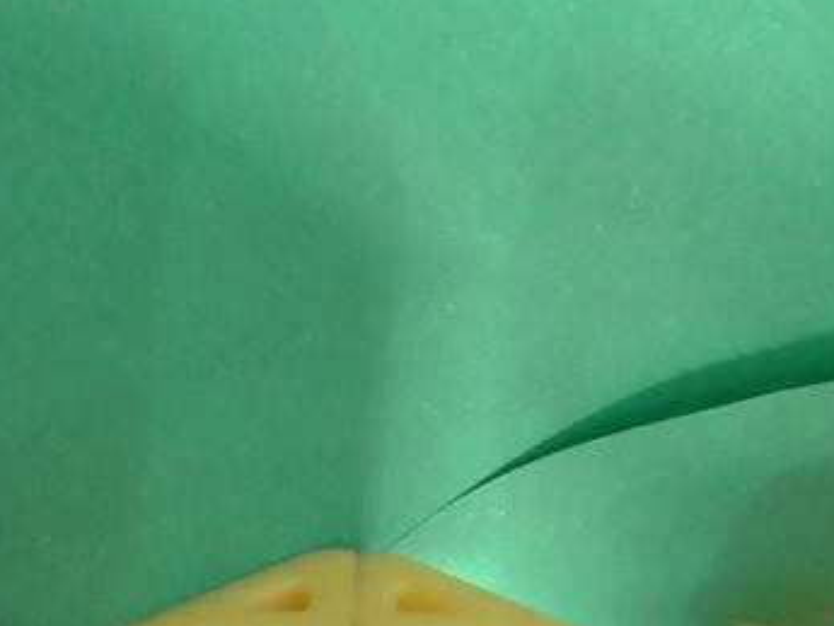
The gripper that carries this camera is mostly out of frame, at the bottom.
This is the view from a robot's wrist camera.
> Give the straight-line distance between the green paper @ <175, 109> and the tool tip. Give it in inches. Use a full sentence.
The green paper @ <175, 109> is located 2.2 inches from the end effector's fingertips.
